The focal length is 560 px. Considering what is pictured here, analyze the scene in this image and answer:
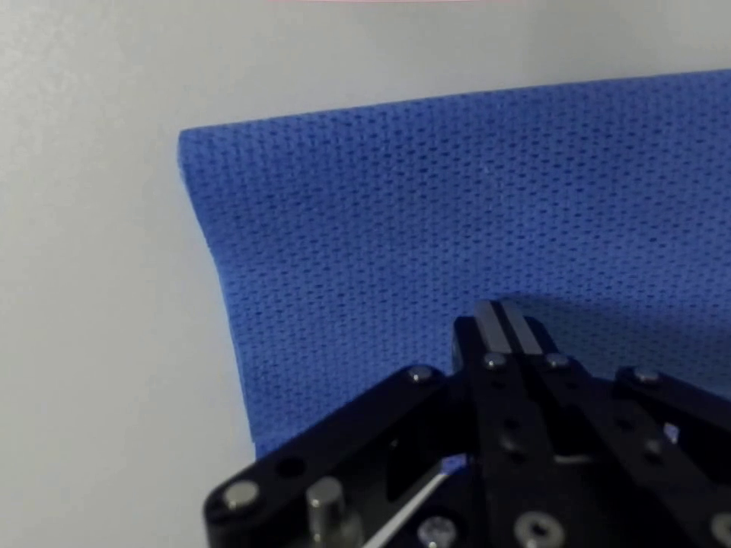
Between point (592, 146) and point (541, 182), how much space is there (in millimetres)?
18

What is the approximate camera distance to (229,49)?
16.4cm

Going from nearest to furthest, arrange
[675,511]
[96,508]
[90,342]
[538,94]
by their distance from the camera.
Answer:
[675,511] < [538,94] < [90,342] < [96,508]

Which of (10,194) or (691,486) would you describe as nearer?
(691,486)

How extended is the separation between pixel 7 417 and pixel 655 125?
23.5 centimetres

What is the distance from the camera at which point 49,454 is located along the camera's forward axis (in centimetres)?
21.0

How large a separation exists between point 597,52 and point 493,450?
132 millimetres

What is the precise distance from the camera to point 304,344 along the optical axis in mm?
187

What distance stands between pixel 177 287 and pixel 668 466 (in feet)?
0.501

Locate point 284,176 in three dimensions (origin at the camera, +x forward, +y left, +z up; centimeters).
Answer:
(16.6, 2.4, 2.9)

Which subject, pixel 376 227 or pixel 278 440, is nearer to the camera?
pixel 376 227

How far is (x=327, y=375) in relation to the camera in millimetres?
191

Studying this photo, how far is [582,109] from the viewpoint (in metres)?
0.159

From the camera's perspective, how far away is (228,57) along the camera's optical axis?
164mm

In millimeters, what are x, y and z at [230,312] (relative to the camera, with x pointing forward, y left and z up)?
(185, 44, -13)

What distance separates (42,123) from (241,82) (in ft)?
0.194

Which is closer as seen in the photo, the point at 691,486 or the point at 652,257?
the point at 691,486

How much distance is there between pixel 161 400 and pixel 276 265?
70 mm

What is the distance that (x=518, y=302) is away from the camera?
0.178 m

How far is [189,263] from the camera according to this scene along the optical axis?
18.6 centimetres

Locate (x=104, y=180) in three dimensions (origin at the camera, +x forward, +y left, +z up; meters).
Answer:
(0.176, 0.079, 0.028)

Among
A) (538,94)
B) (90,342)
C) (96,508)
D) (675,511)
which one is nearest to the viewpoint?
(675,511)

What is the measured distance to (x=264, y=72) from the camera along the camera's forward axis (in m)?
0.166
